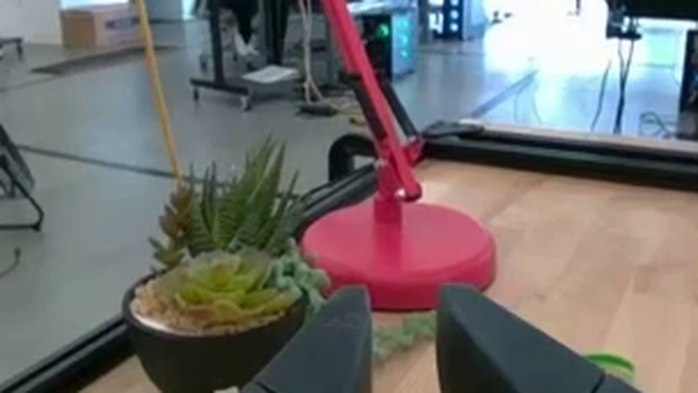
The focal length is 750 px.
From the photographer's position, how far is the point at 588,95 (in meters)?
3.44

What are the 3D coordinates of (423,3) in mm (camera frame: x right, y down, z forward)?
(458, -1194, 4586)

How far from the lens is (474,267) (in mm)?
522

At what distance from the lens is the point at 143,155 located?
3.20 metres

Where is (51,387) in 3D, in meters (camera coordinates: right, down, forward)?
(-0.164, 0.105, 0.408)

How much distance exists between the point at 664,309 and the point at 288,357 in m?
0.47

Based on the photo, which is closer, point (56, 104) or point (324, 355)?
point (324, 355)

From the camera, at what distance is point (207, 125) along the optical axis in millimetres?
3589

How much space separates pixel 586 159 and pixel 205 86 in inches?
138.56

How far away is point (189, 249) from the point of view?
41.9 cm

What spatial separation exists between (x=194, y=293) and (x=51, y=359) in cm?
11.1

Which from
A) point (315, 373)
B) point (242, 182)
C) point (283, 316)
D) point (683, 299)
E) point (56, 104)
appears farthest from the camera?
point (56, 104)

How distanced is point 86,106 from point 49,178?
1.06 meters

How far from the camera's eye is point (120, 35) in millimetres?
5154

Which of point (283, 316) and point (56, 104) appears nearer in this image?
point (283, 316)

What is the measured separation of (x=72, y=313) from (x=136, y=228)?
1.912 ft

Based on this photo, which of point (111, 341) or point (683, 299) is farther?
point (683, 299)

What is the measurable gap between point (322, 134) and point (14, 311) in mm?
1776

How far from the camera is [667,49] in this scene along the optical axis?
4045mm

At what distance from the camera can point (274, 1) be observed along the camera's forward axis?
394.5 cm

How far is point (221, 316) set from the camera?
370mm

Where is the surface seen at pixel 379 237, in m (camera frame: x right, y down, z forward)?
(0.022, 0.030, 0.549)

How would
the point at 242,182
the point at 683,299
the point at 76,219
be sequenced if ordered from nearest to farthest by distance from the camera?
the point at 242,182 → the point at 683,299 → the point at 76,219
